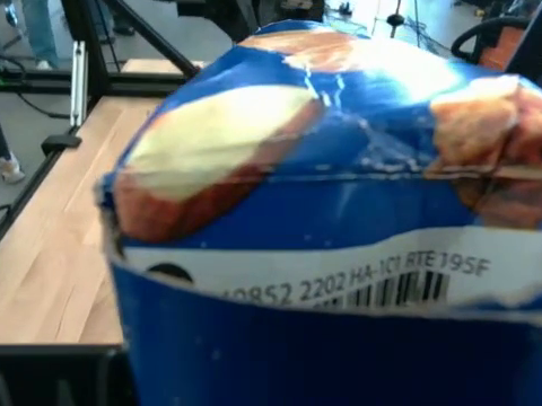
(1) Work out how much farther the spot at pixel <145, 90> lies from the camera than the spot at pixel <87, 21> does. (Unit: m) Number only.
Solution: 0.096
(2) How far does the camera sit from the spot at pixel <462, 18> (m)? Number only.
Solution: 3.595
(3) how far is it the spot at pixel <3, 303> to the spot at pixel <26, 261>
(Unit: m) Number only.
Solution: 0.059
(4) What's the distance to the spot at pixel <20, 236> from the camera position (m)? Number only.
Solution: 0.457
(5) distance from camera to the spot at pixel <22, 277> (m)? Number only.
Solution: 0.414
(6) Measure the straight-line distance from the spot at pixel <462, 18> to the spot at pixel <87, 21>. (Unit: m) Number only.
Solution: 3.986
